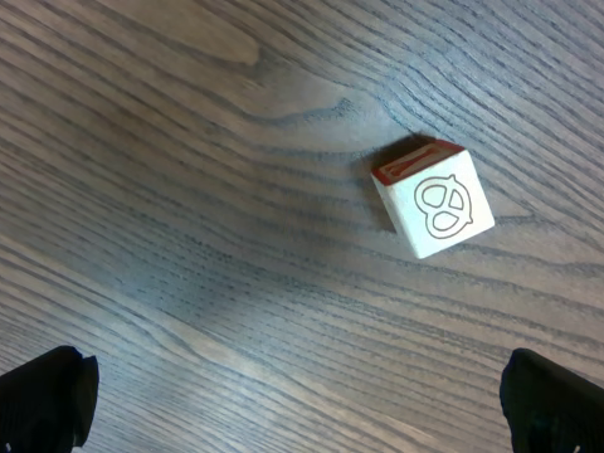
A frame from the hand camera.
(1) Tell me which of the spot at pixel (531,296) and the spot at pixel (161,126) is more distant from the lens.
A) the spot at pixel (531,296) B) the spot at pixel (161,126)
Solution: A) the spot at pixel (531,296)
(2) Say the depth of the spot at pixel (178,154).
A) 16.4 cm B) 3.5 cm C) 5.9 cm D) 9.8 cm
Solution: A) 16.4 cm
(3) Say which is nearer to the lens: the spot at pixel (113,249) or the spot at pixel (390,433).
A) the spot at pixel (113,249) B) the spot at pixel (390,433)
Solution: A) the spot at pixel (113,249)
